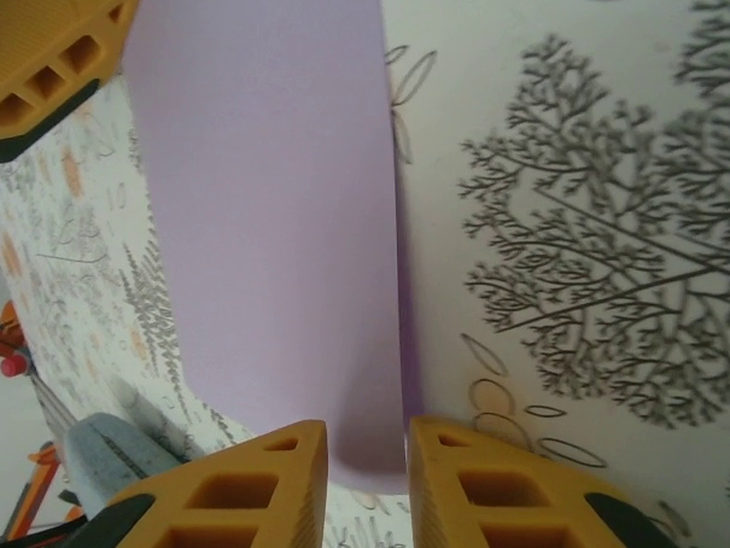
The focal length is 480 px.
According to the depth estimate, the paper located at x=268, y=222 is 11 cm from the camera.
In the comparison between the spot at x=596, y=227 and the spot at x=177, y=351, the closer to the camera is the spot at x=596, y=227.
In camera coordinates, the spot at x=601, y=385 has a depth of 7 cm.
